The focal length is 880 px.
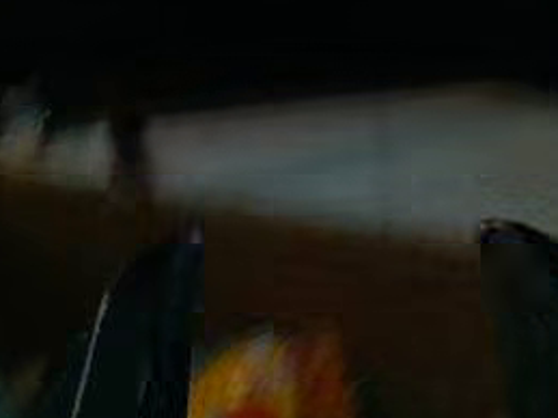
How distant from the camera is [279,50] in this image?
0.43 meters

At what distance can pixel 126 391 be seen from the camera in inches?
3.09

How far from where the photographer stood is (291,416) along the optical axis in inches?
13.47

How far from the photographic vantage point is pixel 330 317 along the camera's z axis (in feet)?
1.29

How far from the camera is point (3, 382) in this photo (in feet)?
1.58

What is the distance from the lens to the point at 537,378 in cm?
9.3

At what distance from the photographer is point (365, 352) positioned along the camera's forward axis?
0.40m

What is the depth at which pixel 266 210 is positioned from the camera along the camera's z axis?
0.38 metres

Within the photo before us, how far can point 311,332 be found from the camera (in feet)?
1.32
